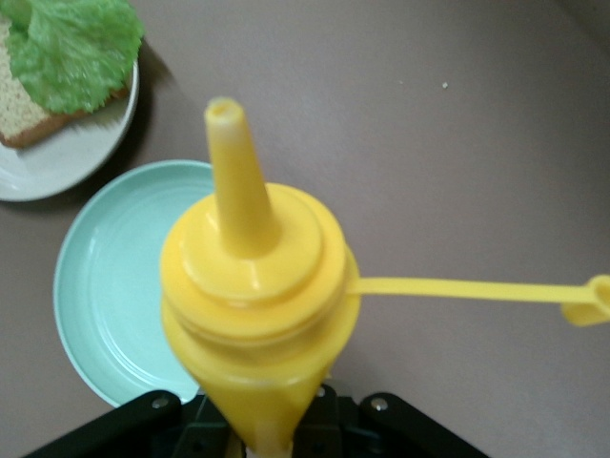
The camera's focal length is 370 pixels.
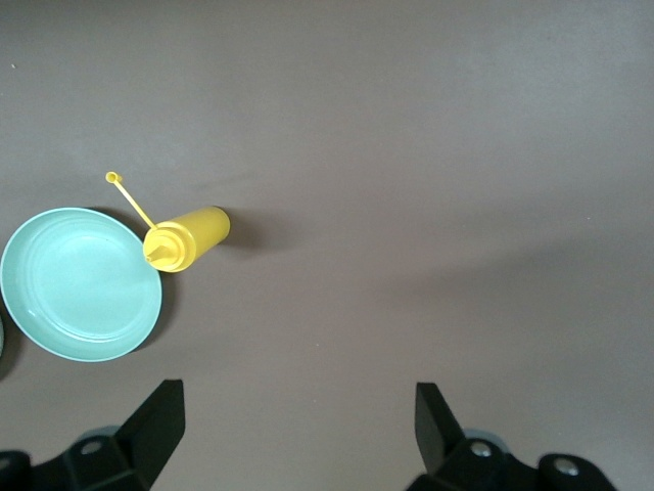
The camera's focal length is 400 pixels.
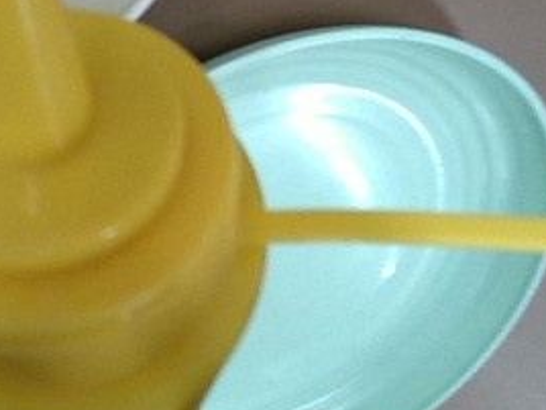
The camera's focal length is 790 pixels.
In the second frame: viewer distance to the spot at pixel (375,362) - 52.9 cm
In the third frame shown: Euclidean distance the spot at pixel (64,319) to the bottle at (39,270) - 0.6 cm
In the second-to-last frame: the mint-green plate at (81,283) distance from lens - 50.3 cm
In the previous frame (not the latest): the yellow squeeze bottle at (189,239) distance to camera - 36.4 cm
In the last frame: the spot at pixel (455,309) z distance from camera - 32.2 cm
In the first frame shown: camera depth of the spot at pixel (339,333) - 7.8 cm
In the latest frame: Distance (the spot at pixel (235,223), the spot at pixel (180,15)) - 13.2 cm
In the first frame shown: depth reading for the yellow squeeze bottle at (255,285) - 6.5 cm
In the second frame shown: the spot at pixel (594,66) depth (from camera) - 45.6 cm
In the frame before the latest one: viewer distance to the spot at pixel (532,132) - 47.0 cm
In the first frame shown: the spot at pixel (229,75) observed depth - 31.8 cm
